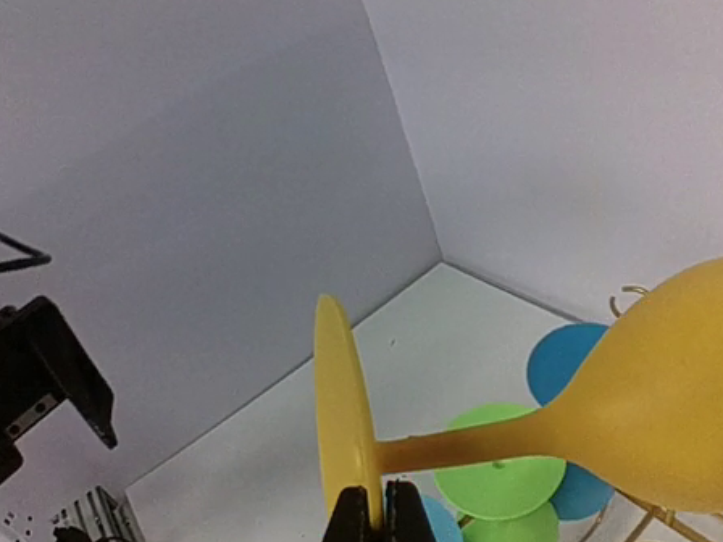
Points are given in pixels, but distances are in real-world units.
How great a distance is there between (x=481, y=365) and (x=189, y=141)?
1.740 feet

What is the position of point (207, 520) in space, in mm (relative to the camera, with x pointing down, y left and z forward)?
(362, 223, 730)

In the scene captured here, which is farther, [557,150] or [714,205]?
[557,150]

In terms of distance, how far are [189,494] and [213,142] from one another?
1.721ft

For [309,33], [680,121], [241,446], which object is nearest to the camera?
[680,121]

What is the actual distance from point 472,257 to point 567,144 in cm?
36.0

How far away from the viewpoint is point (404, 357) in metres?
0.882

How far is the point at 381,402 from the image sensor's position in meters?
0.818

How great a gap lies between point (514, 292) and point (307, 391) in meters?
0.385

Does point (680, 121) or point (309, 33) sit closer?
point (680, 121)

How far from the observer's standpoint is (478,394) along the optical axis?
76.8cm

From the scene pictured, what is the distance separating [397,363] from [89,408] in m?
0.691

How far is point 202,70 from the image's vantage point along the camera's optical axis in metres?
0.695

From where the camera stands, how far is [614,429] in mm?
99

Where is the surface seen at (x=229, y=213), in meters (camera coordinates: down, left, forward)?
(-0.082, 0.191, 0.788)

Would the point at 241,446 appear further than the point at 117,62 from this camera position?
Yes

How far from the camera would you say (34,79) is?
57.5 centimetres

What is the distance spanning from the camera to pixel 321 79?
2.631 ft

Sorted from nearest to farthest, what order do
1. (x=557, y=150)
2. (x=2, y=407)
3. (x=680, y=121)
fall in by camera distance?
(x=2, y=407)
(x=680, y=121)
(x=557, y=150)

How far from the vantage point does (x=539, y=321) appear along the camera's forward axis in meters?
0.838

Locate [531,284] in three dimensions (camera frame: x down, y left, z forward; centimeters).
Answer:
(2.5, -27.8, 87.9)

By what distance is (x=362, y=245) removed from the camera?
3.094ft

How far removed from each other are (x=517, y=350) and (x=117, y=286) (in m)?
0.587
